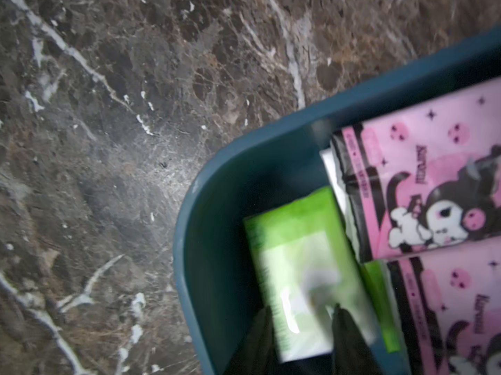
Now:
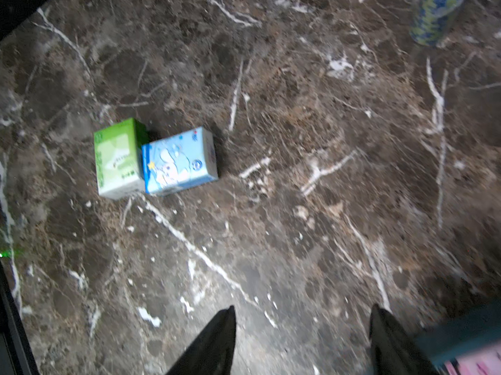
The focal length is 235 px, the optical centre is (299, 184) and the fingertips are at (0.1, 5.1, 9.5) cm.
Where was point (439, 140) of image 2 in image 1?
out of view
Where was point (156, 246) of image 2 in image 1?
out of view
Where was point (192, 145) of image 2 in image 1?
out of view
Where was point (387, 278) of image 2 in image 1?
[308, 74]
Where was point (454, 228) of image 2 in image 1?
[421, 0]
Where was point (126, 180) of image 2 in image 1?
out of view
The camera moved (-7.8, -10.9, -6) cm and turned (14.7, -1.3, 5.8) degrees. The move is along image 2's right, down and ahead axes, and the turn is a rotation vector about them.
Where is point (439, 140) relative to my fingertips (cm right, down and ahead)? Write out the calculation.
Same point in image 1: out of view, so can't triangulate
Depth ~ 23.6 cm
Right of the camera ~ 14.1 cm
Down from the camera ~ -4.2 cm
From the fingertips = (right, down, depth) - fingertips = (14.1, -4.2, 23.6) - (0.1, 5.1, 9.5) = (14.0, -9.3, 14.1) cm
Between the fingers? no
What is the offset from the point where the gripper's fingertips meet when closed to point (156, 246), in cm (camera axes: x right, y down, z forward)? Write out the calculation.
Same point in image 1: out of view, so can't triangulate
Depth ~ 26.3 cm
Right of the camera ~ -16.0 cm
Down from the camera ~ 6.4 cm
From the fingertips = (right, down, depth) - fingertips = (-16.0, 6.4, 26.3) - (0.1, 5.1, 9.5) = (-16.1, 1.3, 16.8) cm
Between the fingers? no
